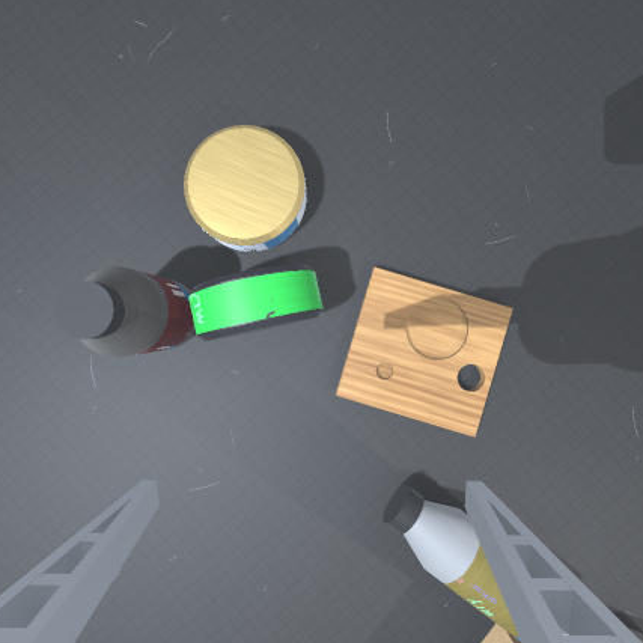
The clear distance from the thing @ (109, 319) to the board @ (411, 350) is 5 inches.
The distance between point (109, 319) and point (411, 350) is 8 inches.
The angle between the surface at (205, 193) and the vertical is 90°.
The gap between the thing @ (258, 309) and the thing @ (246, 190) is 1 inch.
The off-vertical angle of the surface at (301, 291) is 39°.
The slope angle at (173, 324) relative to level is 90°.
